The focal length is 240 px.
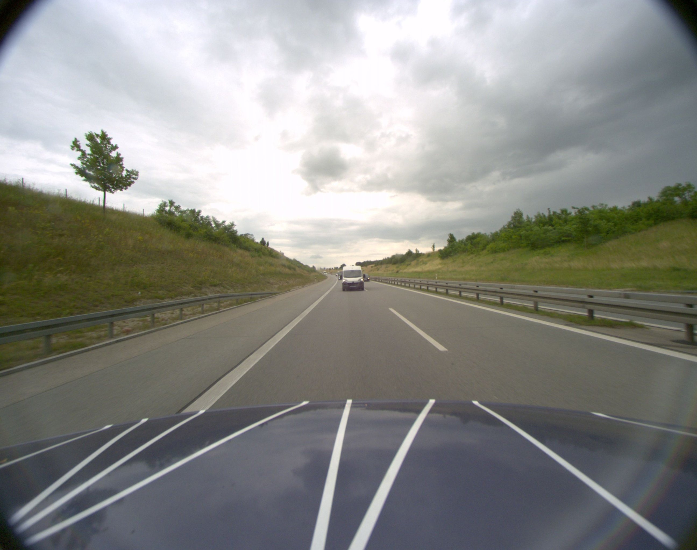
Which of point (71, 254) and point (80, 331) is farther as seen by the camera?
point (71, 254)

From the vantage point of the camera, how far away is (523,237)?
156 feet

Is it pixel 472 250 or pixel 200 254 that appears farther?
pixel 472 250

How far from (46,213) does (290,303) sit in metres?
13.9

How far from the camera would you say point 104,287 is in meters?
10.3

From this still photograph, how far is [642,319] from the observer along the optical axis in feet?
17.8

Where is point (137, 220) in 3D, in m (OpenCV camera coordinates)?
(-19.09, -5.18, 21.98)

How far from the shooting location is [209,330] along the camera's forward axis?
8.10 meters

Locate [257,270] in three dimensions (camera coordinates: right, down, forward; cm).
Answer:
(-1096, -84, 2900)

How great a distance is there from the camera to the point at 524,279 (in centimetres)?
3021

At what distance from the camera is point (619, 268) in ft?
73.7

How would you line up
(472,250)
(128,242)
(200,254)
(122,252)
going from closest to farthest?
(122,252)
(128,242)
(200,254)
(472,250)

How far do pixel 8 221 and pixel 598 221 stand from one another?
54969mm

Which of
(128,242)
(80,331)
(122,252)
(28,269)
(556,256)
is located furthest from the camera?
(556,256)

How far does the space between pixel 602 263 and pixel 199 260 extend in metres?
39.4

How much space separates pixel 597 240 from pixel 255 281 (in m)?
41.0

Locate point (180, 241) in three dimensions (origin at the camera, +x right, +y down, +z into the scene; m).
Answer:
(-16.30, -3.54, 23.58)

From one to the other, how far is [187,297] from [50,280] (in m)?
5.34

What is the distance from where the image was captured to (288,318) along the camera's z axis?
9747 mm

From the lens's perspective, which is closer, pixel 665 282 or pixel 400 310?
pixel 400 310

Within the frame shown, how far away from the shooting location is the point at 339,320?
29.7 feet

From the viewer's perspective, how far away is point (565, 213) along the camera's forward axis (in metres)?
40.7

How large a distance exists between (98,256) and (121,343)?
9141mm
